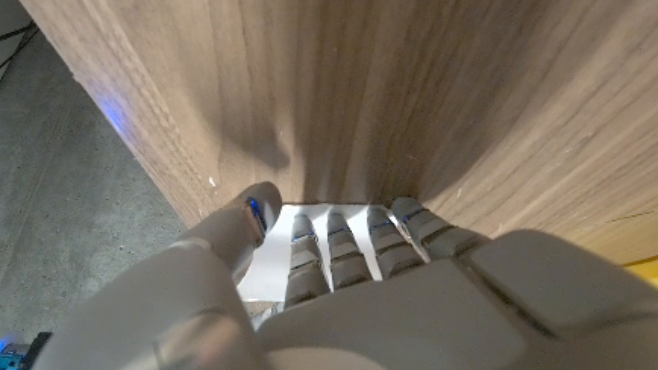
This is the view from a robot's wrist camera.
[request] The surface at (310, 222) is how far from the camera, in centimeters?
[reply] 17.7 cm.
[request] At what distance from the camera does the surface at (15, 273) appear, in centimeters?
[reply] 95.4 cm.
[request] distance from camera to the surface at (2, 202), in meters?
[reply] 0.991 m.
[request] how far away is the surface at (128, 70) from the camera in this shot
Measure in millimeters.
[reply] 113 mm.
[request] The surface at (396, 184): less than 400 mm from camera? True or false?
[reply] True.
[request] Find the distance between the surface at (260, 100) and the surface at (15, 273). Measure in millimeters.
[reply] 1287 mm.
